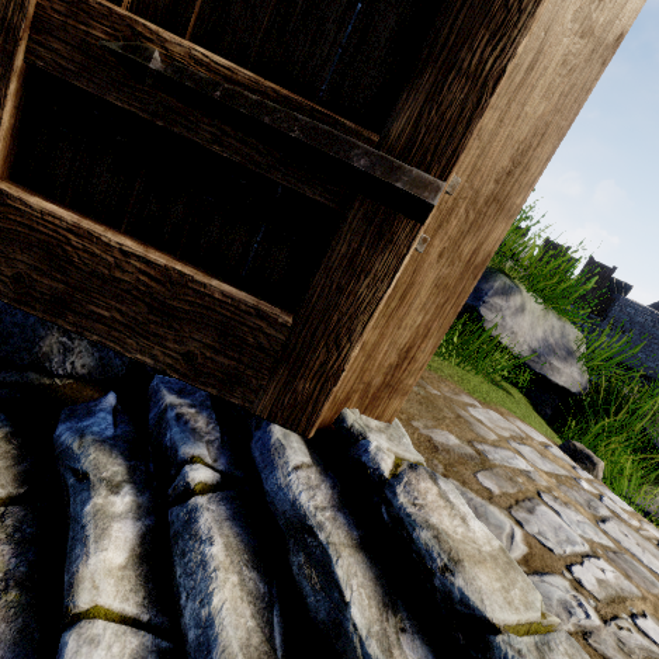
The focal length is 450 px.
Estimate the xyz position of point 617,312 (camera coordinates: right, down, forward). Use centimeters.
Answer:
(1258, -74, 2136)

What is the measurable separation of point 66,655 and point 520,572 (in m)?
1.37

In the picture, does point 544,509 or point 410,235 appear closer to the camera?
point 410,235

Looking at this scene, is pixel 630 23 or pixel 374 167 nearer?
pixel 374 167

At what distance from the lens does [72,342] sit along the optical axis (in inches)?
69.2

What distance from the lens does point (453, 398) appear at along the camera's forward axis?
301 cm

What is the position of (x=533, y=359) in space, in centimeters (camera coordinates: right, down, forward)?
(226, 33, 534)

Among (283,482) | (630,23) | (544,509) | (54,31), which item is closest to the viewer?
(54,31)

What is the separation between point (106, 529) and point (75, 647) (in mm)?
328

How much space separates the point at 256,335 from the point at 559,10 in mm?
1345

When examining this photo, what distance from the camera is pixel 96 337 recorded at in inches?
54.2

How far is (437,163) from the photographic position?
4.15 feet

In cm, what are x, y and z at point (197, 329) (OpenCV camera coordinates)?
(-42, 0, 138)

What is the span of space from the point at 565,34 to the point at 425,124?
0.66 metres

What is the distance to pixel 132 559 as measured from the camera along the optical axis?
4.28ft

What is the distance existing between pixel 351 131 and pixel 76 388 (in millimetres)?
1488

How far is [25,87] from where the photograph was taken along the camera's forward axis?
1.21m

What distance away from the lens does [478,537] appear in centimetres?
159

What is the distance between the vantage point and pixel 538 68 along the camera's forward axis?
1505 millimetres

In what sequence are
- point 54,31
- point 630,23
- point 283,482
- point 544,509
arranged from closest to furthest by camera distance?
point 54,31 → point 283,482 → point 630,23 → point 544,509

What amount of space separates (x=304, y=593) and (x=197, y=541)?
0.35 m

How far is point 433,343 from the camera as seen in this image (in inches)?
74.4

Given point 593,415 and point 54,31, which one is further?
point 593,415
